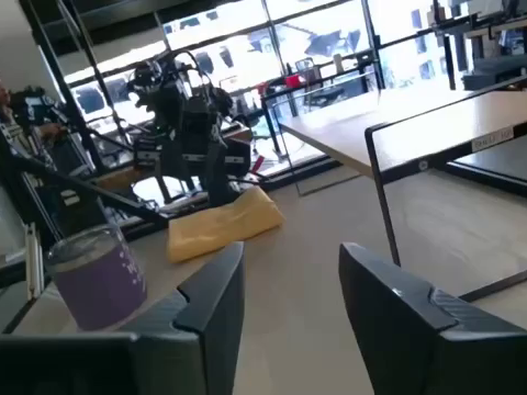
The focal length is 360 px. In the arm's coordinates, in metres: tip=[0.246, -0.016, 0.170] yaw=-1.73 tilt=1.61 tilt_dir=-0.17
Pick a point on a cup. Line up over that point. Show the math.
Cup: pixel (94, 270)
Where the gripper would land: below the image
Gap right in the image ≈ -0.268 m
Gap up in the image ≈ 0.293 m
Image right, in the arm's axes = (cos(yaw), sin(yaw)) = (cos(-1.73), sin(-1.73)) = (-0.159, -0.987)
Image up, in the arm's axes = (-sin(yaw), cos(yaw)) = (0.987, -0.159)
Move = gap right · image right + gap up · image up = -0.268 · (-0.159, -0.987) + 0.293 · (0.987, -0.159) = (0.332, 0.218) m
New position = tip + move = (0.246, -0.016) + (0.332, 0.218) = (0.578, 0.202) m
Distance to move = √(0.332² + 0.218²) = 0.397 m
Lined up before the move (within 0.02 m)? 0.397 ≥ 0.02, so no
